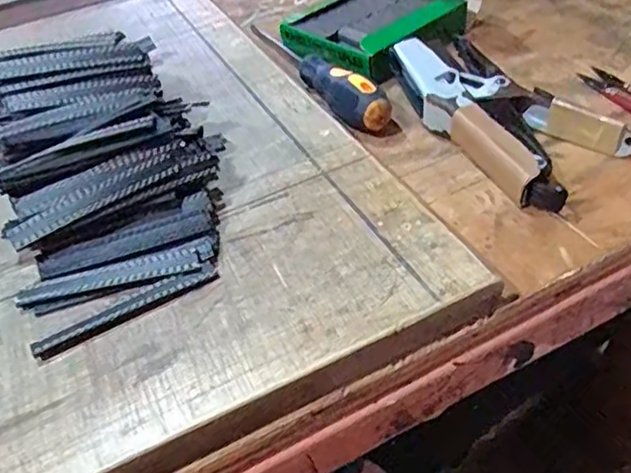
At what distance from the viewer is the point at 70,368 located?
28.8 centimetres

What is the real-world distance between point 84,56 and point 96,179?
108 mm

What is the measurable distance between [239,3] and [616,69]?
1.268ft

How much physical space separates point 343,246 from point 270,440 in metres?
0.105

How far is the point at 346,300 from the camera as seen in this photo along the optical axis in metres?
0.297

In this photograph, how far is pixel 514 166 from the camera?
0.363 meters

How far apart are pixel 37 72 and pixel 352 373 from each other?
27.6cm

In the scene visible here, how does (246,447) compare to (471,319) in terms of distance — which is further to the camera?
(471,319)

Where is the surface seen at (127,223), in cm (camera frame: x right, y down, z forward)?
(-10.3, -0.7, 33.8)

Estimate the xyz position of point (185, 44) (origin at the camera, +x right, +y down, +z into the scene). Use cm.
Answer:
(-11.1, -16.4, 52.6)

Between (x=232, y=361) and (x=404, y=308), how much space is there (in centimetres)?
8.4

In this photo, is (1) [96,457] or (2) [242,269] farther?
(2) [242,269]

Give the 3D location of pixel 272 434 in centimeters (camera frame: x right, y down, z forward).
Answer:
(-2.0, 9.1, 28.0)

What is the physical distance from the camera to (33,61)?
15.49 inches

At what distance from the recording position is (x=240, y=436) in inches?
10.84

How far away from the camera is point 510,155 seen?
36.7 centimetres

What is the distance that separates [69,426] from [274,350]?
9.3 centimetres

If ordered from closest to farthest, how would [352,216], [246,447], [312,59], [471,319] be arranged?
[246,447] < [471,319] < [352,216] < [312,59]

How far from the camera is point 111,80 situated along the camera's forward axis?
0.397m

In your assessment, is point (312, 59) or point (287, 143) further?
point (312, 59)

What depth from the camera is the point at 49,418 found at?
10.59 inches

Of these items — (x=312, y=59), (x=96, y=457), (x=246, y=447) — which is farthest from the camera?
(x=312, y=59)

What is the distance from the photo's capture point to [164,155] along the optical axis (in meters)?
0.347
